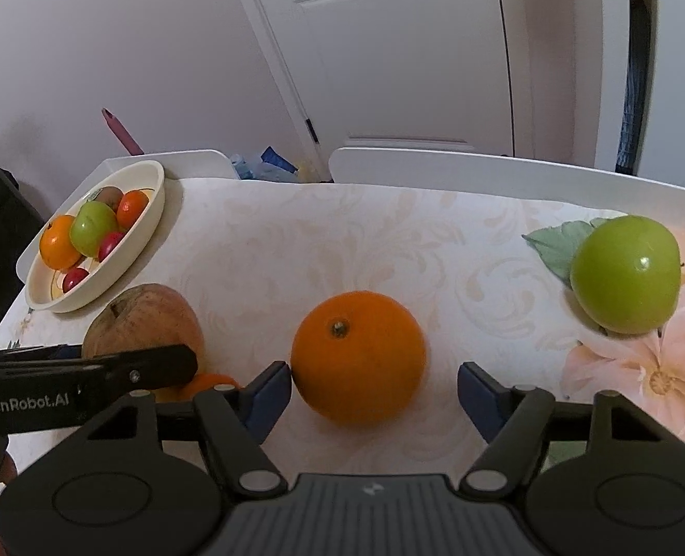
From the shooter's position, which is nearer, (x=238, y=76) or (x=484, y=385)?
(x=484, y=385)

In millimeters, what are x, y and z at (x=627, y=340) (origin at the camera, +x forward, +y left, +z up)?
(142, -131, -29)

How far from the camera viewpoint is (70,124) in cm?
70.6

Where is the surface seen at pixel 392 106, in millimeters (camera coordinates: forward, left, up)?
(1164, -155, 560)

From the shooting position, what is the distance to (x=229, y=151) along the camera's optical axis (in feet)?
3.879

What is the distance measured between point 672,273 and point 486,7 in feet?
3.171

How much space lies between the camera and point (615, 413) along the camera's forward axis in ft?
0.228

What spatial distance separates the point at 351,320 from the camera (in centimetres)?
14.8

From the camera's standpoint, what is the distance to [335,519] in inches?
1.90

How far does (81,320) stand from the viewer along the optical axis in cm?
28.5

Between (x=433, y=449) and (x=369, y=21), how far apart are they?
113.8 centimetres

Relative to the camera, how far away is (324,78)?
1184mm

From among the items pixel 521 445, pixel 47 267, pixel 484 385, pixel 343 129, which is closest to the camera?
pixel 521 445

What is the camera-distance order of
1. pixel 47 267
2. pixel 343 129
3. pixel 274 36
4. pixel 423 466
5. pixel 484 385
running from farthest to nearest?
pixel 343 129 → pixel 274 36 → pixel 47 267 → pixel 423 466 → pixel 484 385

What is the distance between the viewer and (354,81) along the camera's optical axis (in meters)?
1.143

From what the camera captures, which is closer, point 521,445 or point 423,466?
point 521,445

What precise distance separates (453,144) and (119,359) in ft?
4.045

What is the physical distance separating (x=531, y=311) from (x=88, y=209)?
1.182ft

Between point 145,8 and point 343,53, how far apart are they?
0.628 m

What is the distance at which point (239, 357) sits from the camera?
208 mm

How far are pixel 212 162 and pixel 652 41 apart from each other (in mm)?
352

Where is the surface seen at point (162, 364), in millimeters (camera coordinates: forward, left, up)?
(144, 75, -35)
